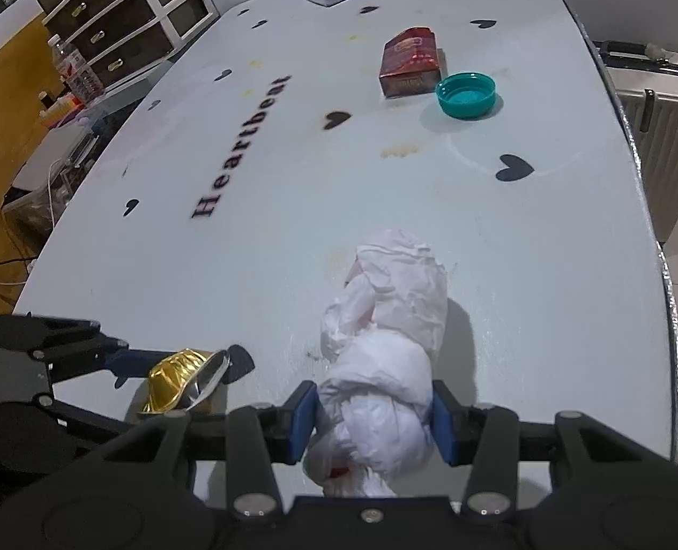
Next, the distance between the knotted white plastic bag at pixel (386,348) and the table at pixel (554,240). (Unit: metres) A rough figure will do. Leave out the unit.
Answer: 0.15
Could you estimate how far the teal cap at pixel (467,95) is from the camera? (Unit: metres) A rough figure will do. Leave out the unit.
Answer: 0.30
Need to know if the table at pixel (554,240) is further from the camera than the knotted white plastic bag at pixel (386,348). Yes or no?
Answer: Yes.
Find the distance between the red box at pixel (412,61) and the camera. (Unit: metres) A rough figure will do. Leave out the unit.
Answer: 0.32
How far off is the point at (83,250) from whoever took this picture? (Unit: metres) A rough figure will do. Leave out the unit.
Answer: 0.41
